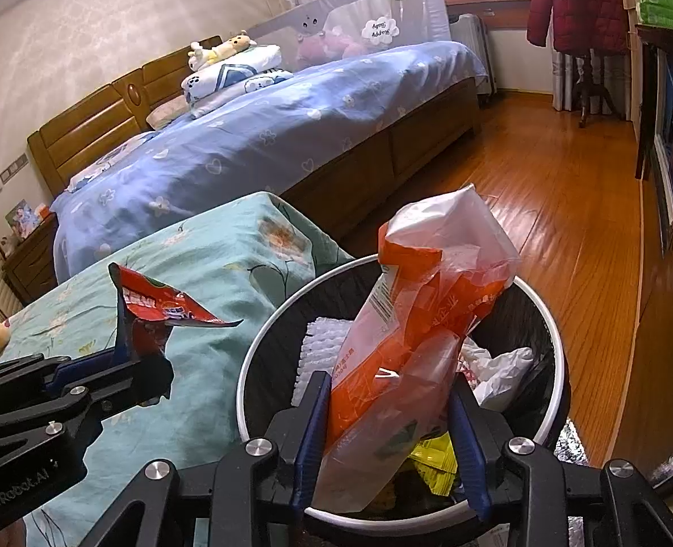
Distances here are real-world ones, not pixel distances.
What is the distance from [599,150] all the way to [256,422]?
170.9 centimetres

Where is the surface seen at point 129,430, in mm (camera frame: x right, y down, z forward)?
(-146, 103, 193)

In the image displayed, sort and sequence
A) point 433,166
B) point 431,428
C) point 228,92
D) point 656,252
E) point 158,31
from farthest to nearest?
point 158,31
point 228,92
point 433,166
point 656,252
point 431,428

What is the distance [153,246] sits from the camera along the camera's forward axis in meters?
0.41

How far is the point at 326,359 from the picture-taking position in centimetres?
23.3

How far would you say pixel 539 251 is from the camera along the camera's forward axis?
0.86m

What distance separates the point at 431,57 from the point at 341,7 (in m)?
0.92

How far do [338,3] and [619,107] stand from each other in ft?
5.86

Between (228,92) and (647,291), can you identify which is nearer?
(647,291)

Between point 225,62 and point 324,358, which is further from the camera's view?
point 225,62

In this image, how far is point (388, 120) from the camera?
1031 millimetres

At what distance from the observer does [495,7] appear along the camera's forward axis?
5.337ft

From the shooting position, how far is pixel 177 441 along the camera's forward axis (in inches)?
6.88

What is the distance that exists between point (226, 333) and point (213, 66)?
1.84 m

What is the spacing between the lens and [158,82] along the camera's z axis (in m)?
2.11

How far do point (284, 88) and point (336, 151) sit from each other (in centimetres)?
24.6

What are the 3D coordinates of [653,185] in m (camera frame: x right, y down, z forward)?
(0.739, -0.228, 0.556)

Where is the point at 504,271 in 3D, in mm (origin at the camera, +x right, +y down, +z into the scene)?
(54, -1, 103)

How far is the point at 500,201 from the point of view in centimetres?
109.3

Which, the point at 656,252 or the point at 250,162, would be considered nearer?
the point at 656,252

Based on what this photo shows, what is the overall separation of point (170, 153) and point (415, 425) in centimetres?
76.4

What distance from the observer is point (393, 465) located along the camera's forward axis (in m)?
0.10

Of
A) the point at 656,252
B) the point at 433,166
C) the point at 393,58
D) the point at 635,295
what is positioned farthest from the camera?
the point at 433,166
